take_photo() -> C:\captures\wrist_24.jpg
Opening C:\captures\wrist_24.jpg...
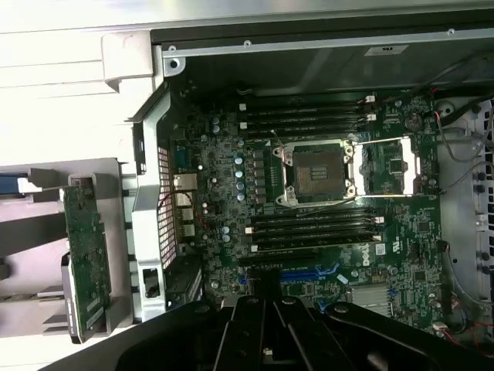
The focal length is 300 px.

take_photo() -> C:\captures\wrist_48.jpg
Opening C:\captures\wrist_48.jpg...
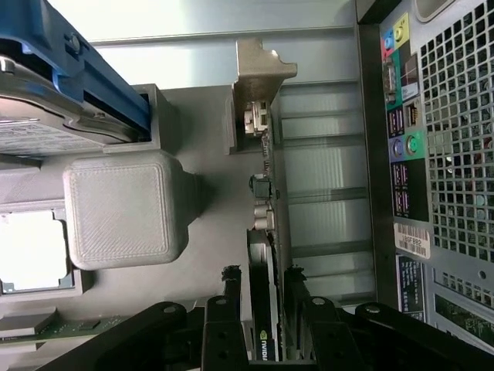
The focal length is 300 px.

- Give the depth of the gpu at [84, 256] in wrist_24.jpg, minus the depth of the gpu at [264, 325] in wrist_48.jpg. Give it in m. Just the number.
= 0.163
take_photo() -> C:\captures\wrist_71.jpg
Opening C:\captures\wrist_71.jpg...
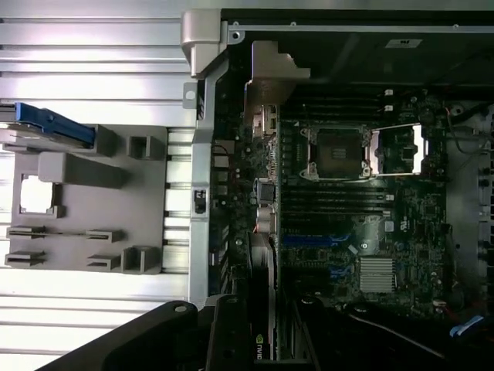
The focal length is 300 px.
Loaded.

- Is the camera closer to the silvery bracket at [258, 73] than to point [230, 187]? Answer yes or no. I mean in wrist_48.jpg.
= Yes.
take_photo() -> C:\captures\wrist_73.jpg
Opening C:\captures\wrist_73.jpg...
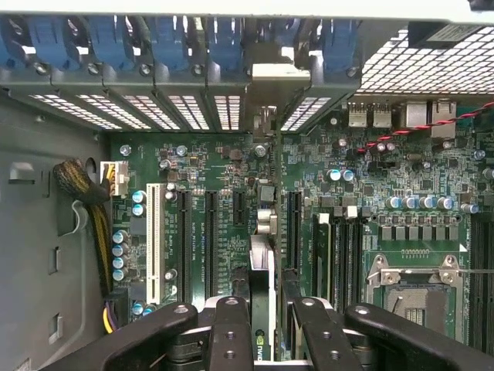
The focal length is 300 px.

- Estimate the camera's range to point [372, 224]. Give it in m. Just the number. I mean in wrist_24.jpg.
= 0.351
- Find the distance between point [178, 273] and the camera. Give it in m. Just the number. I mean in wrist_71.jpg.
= 0.422
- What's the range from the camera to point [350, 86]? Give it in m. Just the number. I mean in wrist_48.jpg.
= 0.222
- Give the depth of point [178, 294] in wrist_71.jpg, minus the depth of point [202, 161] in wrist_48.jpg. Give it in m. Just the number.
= 0.205
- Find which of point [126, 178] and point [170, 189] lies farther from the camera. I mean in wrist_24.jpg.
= point [126, 178]
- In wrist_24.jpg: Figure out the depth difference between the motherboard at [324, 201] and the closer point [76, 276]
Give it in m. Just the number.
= 0.061
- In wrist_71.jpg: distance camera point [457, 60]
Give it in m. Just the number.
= 0.322
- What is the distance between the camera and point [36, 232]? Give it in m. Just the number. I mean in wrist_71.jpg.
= 0.401
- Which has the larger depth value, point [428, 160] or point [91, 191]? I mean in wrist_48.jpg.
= point [428, 160]
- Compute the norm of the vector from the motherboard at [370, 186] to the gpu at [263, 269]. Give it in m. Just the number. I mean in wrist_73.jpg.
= 0.132
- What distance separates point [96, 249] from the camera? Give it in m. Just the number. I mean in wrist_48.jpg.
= 0.075
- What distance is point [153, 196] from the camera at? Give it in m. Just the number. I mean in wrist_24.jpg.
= 0.210
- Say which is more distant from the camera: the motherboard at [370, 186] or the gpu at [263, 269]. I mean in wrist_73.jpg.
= motherboard
